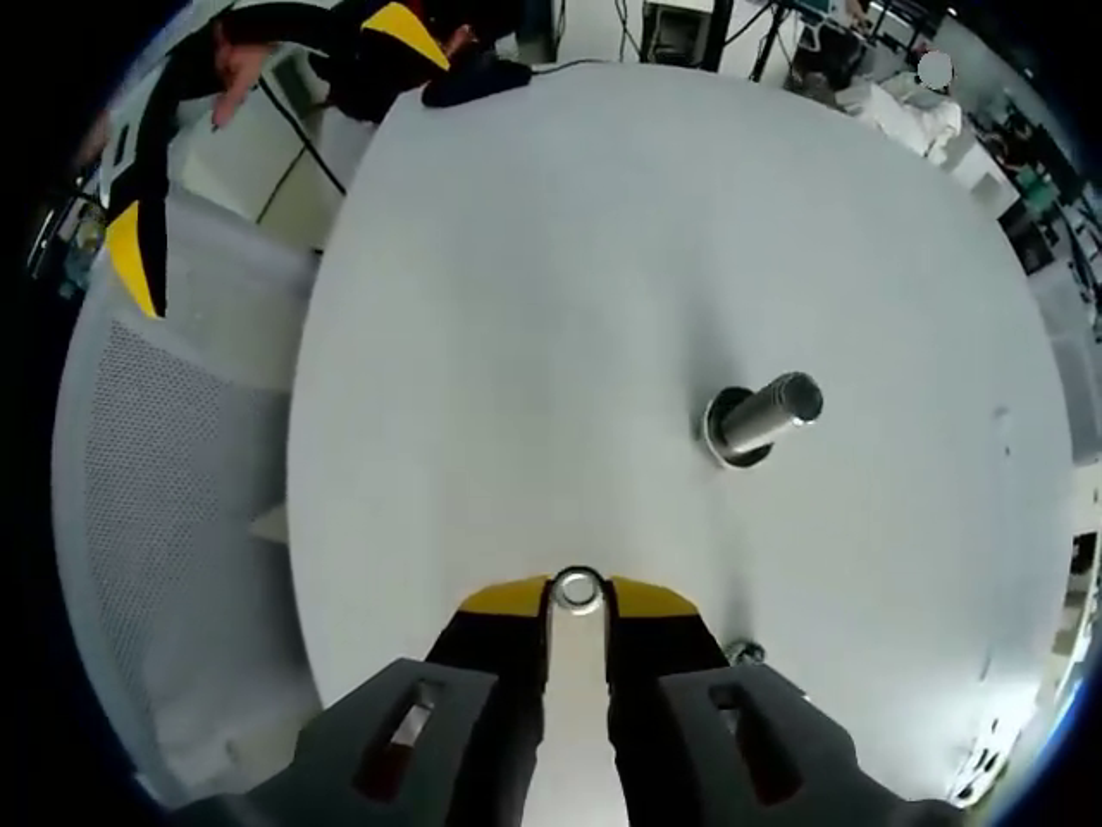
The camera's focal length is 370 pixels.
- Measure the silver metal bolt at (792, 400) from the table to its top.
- It stands 2.6 inches high.
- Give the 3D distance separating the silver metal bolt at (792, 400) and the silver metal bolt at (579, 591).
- That's roughly 3.8 inches.
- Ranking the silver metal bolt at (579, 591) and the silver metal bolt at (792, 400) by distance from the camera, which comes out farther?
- I'd go with the silver metal bolt at (579, 591).
